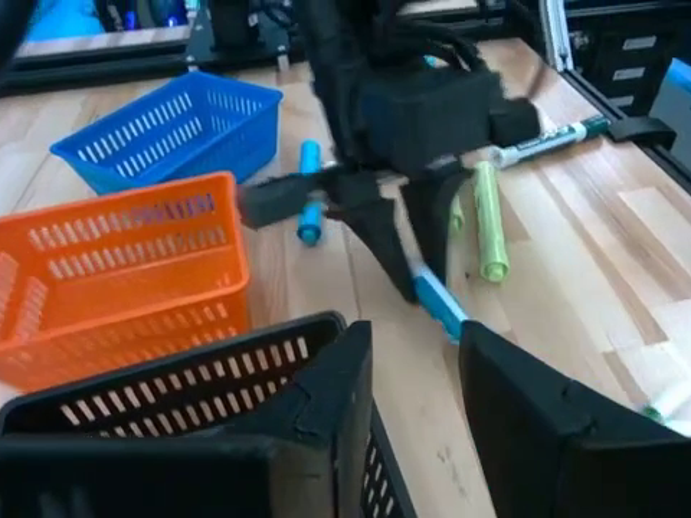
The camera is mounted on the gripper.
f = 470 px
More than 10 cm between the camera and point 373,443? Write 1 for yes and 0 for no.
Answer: 1
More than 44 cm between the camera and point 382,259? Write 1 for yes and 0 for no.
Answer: 0
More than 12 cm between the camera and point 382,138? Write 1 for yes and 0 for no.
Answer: 1
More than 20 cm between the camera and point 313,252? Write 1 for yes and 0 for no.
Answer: 1
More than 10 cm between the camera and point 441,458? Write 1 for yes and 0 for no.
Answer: 1
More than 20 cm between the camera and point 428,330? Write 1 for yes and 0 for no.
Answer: 1
